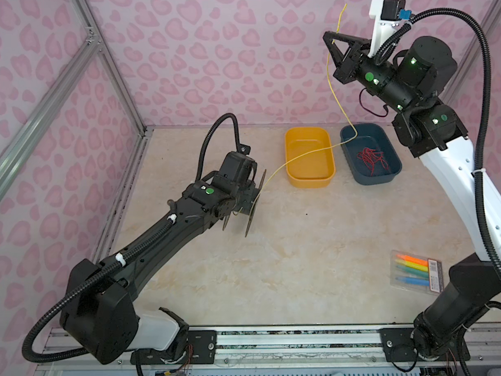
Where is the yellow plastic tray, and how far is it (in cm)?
(309, 155), 78.2 cm
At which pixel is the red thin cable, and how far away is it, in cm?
(369, 156), 107.7 cm
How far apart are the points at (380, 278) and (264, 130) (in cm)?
66.8
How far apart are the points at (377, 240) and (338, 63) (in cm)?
59.2
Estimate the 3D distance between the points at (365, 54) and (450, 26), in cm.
64.0
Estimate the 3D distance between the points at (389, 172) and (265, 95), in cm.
52.4
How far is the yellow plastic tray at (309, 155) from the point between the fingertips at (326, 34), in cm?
30.5
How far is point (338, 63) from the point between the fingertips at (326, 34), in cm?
6.6
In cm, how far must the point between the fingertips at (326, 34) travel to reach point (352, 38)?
6.7
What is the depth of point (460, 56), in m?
1.035
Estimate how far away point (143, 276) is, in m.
0.454
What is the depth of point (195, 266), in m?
0.883
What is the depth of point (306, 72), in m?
1.086
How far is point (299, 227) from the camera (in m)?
0.959
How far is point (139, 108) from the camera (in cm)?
120.3
